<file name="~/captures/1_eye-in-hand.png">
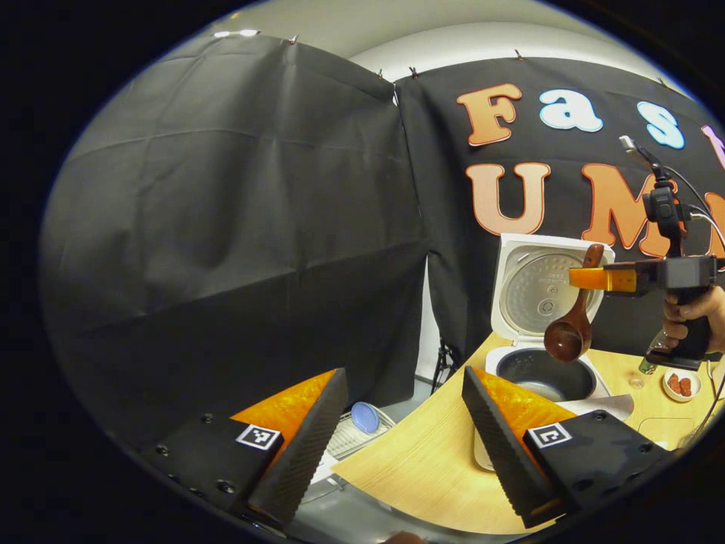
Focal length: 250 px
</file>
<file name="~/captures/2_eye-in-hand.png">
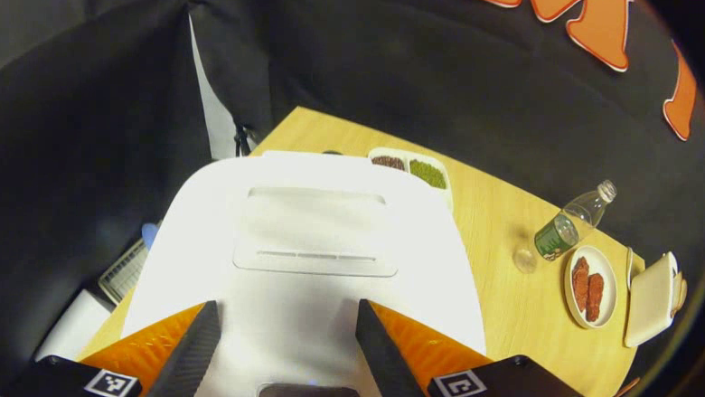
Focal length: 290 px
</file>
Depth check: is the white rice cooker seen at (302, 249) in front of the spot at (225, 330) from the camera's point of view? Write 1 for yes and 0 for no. 0
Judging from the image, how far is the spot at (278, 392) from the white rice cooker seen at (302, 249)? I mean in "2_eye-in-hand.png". My estimate is 4.4 in.
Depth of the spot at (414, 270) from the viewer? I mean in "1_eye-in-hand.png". Depth: 40.9 in.
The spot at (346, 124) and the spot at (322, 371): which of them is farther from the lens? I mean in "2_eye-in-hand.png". The spot at (346, 124) is the farther one.
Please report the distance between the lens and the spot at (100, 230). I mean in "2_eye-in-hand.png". I'd estimate 23.4 in.
